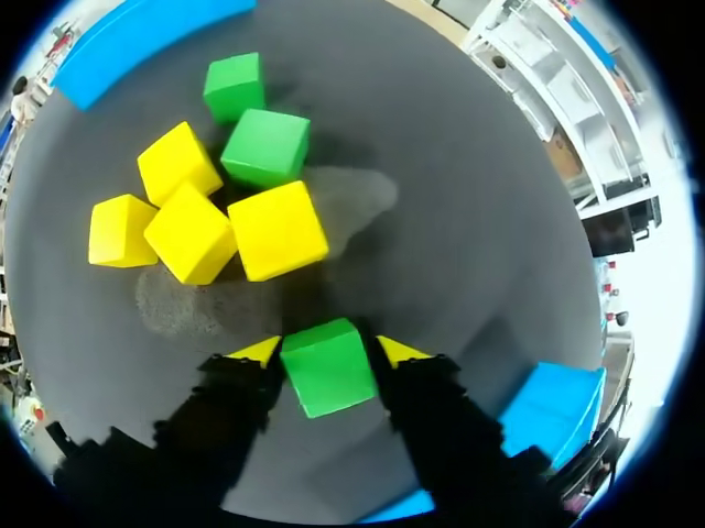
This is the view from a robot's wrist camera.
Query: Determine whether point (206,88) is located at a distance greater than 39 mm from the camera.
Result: yep
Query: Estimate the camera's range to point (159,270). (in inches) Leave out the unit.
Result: 3.7
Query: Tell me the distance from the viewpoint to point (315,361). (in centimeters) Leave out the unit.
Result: 7.3
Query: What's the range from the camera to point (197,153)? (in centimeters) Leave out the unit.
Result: 7.6
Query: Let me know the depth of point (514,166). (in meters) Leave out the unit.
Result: 0.130
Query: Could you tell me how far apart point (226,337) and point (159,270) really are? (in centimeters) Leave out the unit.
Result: 5.0
